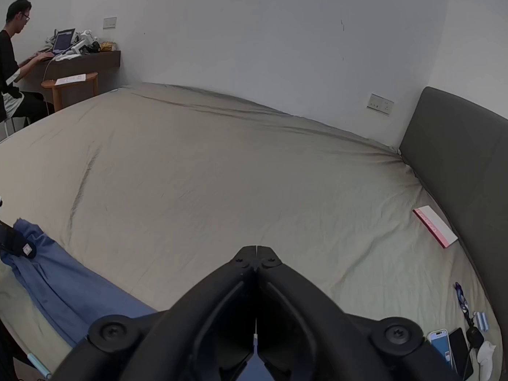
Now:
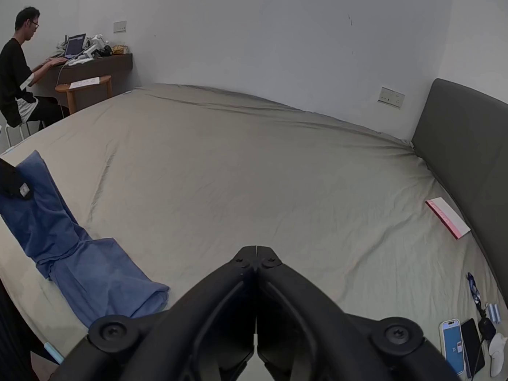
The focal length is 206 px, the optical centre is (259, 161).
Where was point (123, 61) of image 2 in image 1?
[110, 58]
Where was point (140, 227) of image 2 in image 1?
[121, 235]
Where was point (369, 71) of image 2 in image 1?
[359, 77]
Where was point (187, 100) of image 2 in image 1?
[173, 101]
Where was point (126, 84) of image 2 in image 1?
[113, 81]
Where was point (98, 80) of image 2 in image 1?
[84, 77]
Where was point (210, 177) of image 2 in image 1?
[194, 183]
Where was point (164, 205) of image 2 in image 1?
[146, 211]
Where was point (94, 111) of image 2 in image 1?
[79, 109]
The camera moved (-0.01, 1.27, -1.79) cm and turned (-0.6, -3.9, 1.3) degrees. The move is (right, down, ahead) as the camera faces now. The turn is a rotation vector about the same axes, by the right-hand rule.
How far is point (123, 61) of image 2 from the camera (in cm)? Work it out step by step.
Same point in image 1: (110, 58)
Lens distortion: too large to triangulate
Depth ≈ 133.7 cm
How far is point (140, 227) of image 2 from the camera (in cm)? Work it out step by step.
Same point in image 1: (121, 235)
Lens distortion: too large to triangulate
Depth ≈ 40.1 cm
